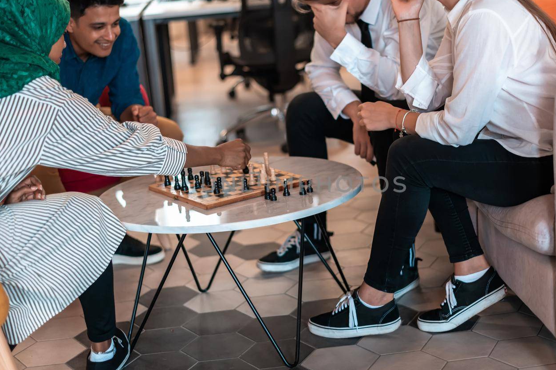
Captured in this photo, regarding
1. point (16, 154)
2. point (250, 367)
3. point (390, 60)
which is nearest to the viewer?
point (16, 154)

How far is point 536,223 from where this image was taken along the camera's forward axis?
160 centimetres

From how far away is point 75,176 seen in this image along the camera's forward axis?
2.44 meters

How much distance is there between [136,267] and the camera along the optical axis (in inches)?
101

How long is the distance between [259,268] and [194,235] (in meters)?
0.46

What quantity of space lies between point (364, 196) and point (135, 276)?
1122mm

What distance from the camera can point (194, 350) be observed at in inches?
77.5

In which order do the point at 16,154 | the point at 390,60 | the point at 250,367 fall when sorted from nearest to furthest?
the point at 16,154, the point at 250,367, the point at 390,60

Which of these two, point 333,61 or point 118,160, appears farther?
point 333,61

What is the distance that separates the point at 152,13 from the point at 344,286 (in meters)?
2.09

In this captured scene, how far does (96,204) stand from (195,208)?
0.25 m

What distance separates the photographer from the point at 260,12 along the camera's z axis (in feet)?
12.1

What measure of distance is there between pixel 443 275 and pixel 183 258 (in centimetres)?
97

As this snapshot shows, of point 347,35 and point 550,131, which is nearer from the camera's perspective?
point 550,131

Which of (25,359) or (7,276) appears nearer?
(7,276)

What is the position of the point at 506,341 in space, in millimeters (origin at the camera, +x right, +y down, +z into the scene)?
(617, 425, 1854)

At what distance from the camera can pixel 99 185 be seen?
249 cm

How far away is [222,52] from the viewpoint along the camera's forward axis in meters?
4.04

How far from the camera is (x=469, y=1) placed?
1739 mm

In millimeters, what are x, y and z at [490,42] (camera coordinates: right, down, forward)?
(503, -339, 1622)

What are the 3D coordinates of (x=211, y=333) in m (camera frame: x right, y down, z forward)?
(-0.20, 0.44, 2.05)

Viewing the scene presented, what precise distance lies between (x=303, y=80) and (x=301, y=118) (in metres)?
2.81

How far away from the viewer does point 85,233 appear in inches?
64.4
